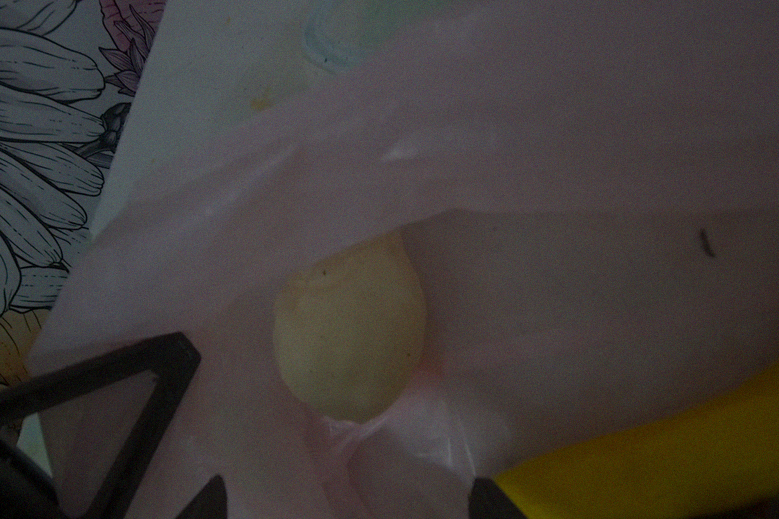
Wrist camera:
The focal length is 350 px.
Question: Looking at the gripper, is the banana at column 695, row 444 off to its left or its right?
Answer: The banana at column 695, row 444? right.

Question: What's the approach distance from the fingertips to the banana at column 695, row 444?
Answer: Looks like 0.013 m.

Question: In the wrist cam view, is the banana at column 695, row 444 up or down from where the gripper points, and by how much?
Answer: A correction of 0.004 m up.

